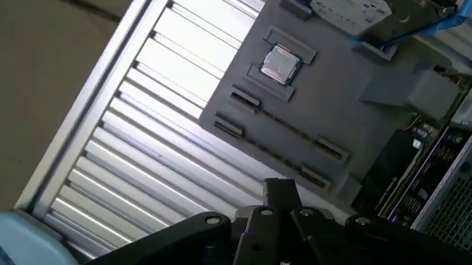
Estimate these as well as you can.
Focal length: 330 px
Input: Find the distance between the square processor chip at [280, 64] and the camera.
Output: Approx. 35 cm.
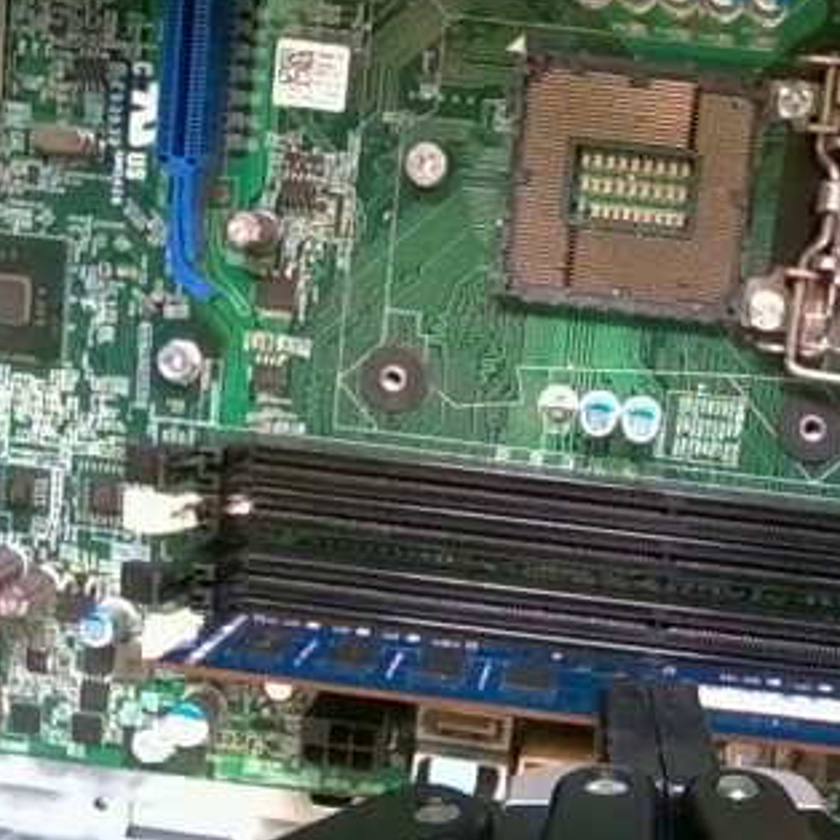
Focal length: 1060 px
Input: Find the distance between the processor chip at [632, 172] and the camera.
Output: Approx. 18 cm.
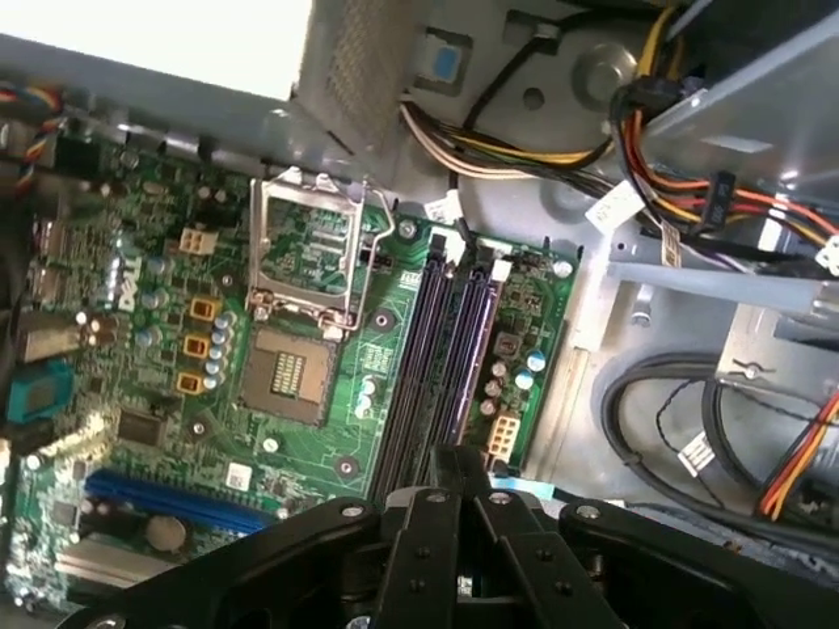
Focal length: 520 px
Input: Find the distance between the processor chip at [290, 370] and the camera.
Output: Approx. 25 cm.
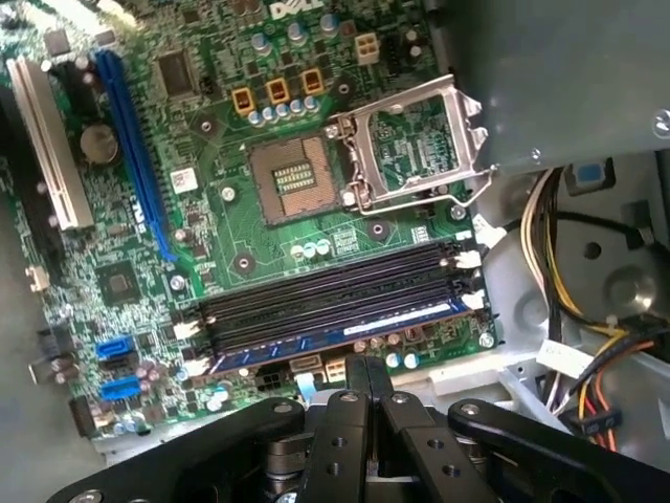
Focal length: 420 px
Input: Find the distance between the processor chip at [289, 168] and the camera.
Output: Approx. 22 cm.
